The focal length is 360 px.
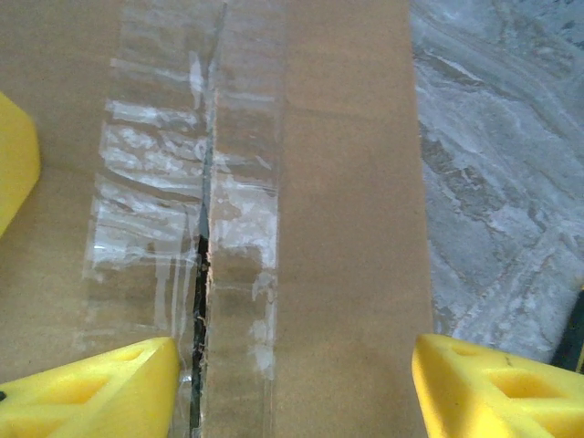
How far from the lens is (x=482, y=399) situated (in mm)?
62

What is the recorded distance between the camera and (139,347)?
8.3 centimetres

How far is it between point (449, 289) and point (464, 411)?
24.7 cm

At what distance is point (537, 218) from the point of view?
0.33 meters

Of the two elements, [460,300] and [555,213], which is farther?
[555,213]

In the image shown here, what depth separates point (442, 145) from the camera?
0.32 metres

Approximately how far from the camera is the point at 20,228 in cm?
8.4

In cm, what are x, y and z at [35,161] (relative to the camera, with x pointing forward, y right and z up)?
(8.5, -6.2, 1.4)

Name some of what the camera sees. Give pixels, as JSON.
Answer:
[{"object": "clear tape", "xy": [205, 228]}]

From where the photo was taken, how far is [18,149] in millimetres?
77

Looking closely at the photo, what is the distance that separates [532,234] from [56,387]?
0.37m

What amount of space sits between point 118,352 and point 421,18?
1.263 feet

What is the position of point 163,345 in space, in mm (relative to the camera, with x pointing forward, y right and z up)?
(85, -31, -30)

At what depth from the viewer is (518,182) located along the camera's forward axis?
0.33 meters

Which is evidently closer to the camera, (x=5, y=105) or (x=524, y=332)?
(x=5, y=105)

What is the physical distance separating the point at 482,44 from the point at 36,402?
0.43m

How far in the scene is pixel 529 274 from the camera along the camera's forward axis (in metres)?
0.32
